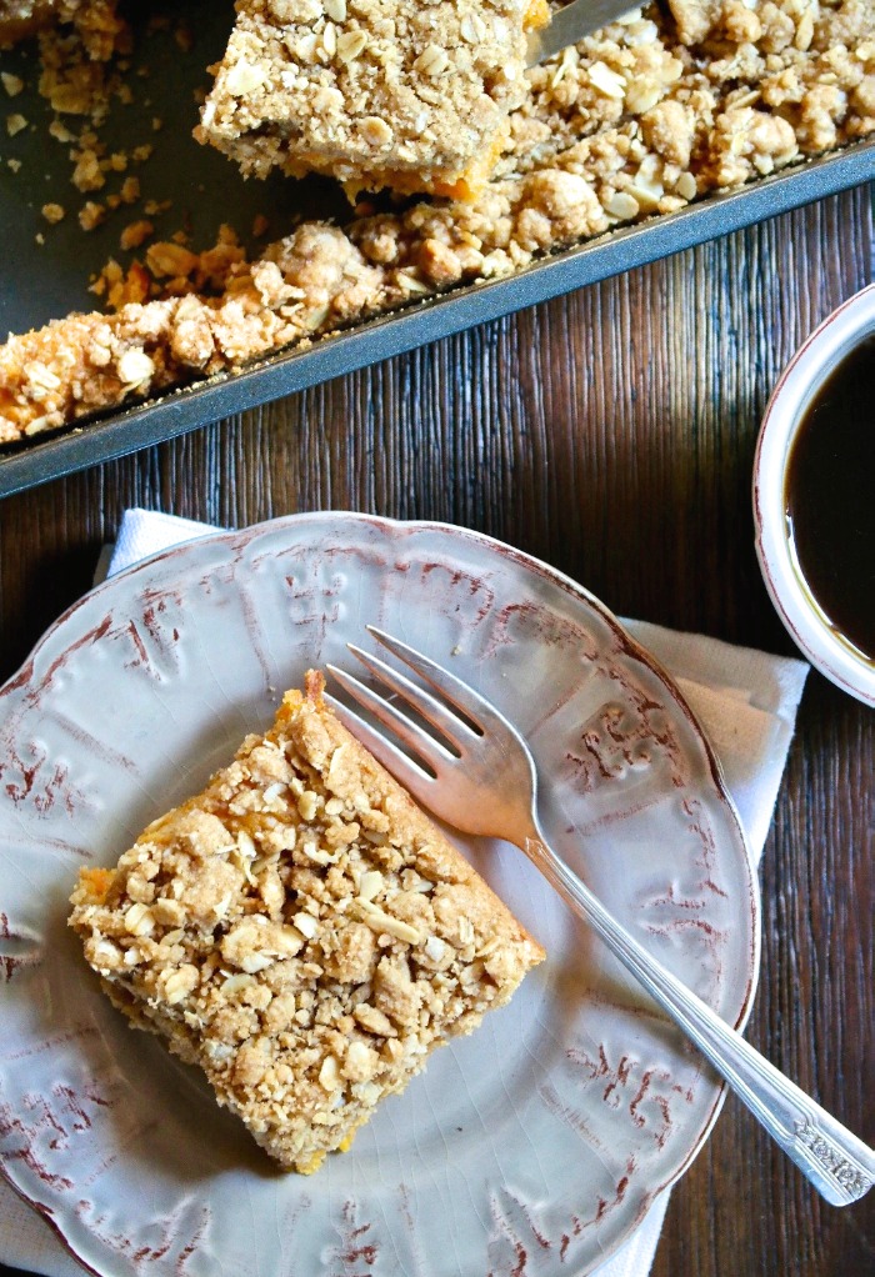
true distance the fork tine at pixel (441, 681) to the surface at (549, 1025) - 8.6 centimeters
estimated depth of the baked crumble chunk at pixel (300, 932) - 39.3 centimeters
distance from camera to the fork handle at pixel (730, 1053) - 40.1 centimeters
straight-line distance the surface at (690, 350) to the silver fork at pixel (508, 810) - 12.7 centimeters
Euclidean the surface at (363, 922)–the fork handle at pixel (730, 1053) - 8.9 centimeters
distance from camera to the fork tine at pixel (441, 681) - 40.8 centimeters
